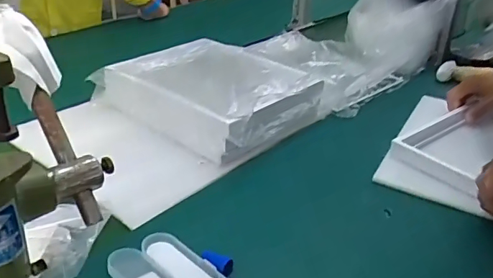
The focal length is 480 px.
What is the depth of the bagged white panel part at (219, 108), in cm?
89.8
